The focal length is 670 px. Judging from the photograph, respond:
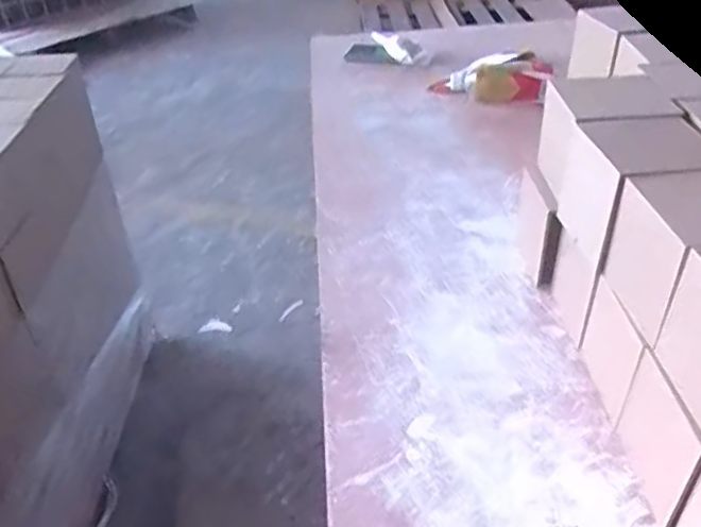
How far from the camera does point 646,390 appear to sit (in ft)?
1.914

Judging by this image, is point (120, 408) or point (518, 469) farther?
point (120, 408)

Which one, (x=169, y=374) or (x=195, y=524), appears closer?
(x=195, y=524)

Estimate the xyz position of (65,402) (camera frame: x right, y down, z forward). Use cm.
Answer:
(-50.5, 24.5, 118.6)

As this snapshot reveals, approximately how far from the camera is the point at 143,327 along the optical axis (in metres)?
1.638

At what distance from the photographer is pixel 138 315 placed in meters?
1.607

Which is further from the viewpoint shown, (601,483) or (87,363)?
(87,363)

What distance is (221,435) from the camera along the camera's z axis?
1.542m

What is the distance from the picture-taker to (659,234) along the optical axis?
1.764 feet

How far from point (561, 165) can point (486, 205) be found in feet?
0.836

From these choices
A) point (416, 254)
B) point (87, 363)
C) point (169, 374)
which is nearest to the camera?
point (416, 254)

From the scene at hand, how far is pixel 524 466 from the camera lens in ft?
1.998

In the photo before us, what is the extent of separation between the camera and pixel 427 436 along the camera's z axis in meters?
0.639

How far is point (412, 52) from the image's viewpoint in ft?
4.466

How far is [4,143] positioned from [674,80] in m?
0.931

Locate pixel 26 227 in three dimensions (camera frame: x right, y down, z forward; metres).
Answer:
(-0.478, -0.052, 0.987)

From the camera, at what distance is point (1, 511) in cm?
97.9

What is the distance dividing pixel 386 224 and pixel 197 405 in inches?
35.33

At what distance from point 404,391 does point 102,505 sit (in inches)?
37.11

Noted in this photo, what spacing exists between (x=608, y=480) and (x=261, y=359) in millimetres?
1190

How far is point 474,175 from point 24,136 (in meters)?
0.707

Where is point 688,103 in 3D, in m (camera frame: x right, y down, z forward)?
(0.359, -0.170, 0.711)

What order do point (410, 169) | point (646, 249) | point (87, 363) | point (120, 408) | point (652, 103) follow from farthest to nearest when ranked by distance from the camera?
point (120, 408), point (87, 363), point (410, 169), point (652, 103), point (646, 249)
